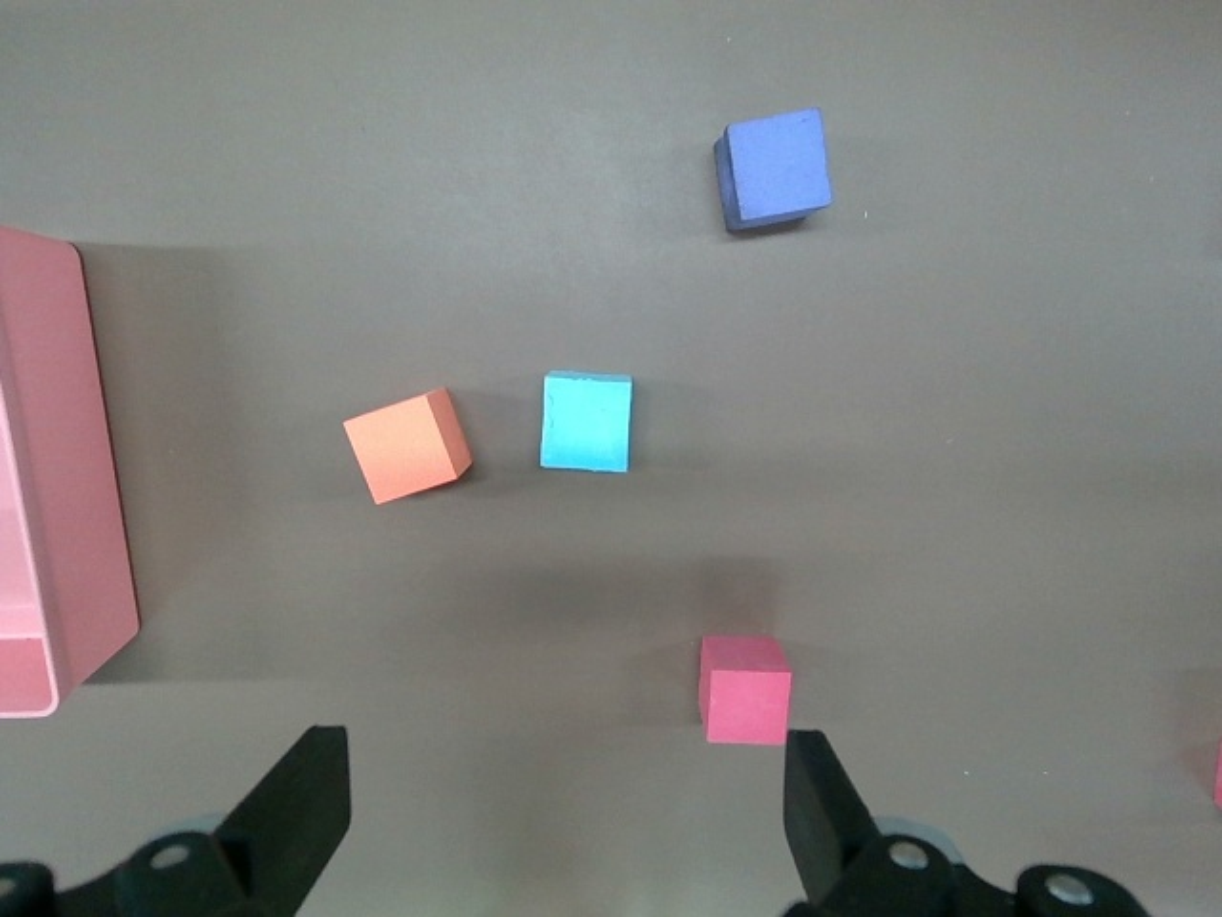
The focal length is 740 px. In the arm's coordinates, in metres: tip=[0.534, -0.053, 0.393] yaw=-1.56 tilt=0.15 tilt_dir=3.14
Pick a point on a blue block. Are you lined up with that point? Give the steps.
Blue block: pixel (587, 405)
Where the gripper would land: (602, 442)
Offset right in the image ≈ -0.009 m
Offset up in the image ≈ 0.025 m
Image right, in the arm's axes = (cos(yaw), sin(yaw)) = (cos(-1.56), sin(-1.56)) = (0.011, -1.000)
Image up, in the arm's axes = (-sin(yaw), cos(yaw)) = (1.000, 0.011)
Move = offset right · image right + offset up · image up = -0.009 · (0.011, -1.000) + 0.025 · (1.000, 0.011) = (0.025, 0.009) m
New position = tip + move = (0.534, -0.053) + (0.025, 0.009) = (0.559, -0.044) m
Length of the move = √(0.025² + 0.009²) = 0.027 m
Lined up (within 0.02 m)? 0.027 ≥ 0.02, so no
